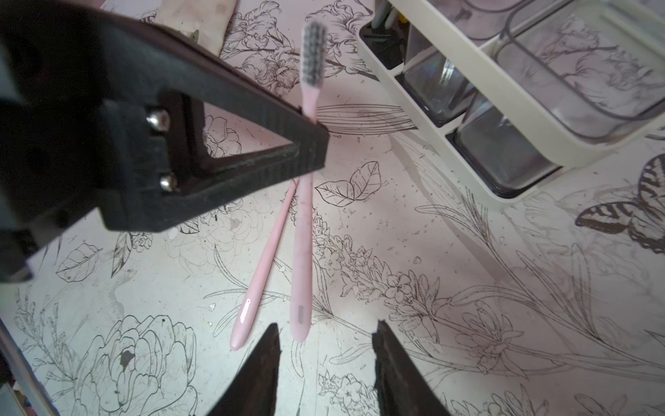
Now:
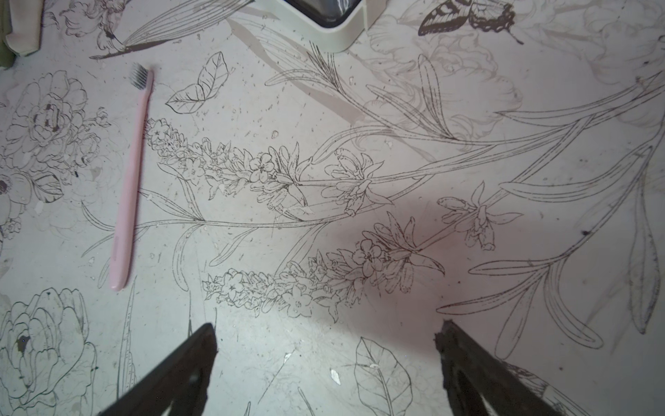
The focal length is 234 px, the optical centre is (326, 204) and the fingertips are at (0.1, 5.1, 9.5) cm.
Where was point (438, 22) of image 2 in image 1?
[596, 219]
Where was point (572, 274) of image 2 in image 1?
out of view
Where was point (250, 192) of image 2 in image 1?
[383, 307]
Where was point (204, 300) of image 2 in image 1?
[317, 394]
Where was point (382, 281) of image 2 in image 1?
out of view
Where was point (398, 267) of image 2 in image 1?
out of view
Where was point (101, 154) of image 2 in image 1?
[243, 209]
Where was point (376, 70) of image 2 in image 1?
[528, 240]
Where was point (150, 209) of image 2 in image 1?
[280, 281]
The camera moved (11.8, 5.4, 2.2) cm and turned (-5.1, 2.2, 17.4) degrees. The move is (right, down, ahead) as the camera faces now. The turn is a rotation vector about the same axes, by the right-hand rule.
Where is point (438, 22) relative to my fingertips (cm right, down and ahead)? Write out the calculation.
In image 1: (596, 219)
Lens distortion: small
Corrected for the turn = (596, 219) rotated by (5.1, -2.2, -17.4) degrees = (569, 121)
Shift in x = 569 − 438 = 131 px
Pixels from centre = 569 − 326 = 243 px
Depth = (focal length × move right − pixels from centre × move ahead) / shift = (234 × 11.8 − 243 × 2.2) / 131 = (2761.2 − 534.6) / 131 = 2226.6 / 131 = 17.0 cm
Right of the camera ≈ 8.1 cm
Down from the camera ≈ -12.4 cm
Offset = (right, down, depth) − fingertips = (8.1, -12.4, 17.0) − (0.1, 5.1, 9.5) = (8.0, -17.5, 7.5) cm
Would the fingertips close on that exact spot? no
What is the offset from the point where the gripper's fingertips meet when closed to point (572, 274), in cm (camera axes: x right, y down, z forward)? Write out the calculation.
In image 1: out of view, so can't triangulate
Depth ≈ 13.2 cm
Right of the camera ≈ 13.9 cm
Down from the camera ≈ 3.7 cm
Offset = (right, down, depth) − fingertips = (13.9, 3.7, 13.2) − (0.1, 5.1, 9.5) = (13.8, -1.4, 3.7) cm
Would the fingertips close on that exact spot? no
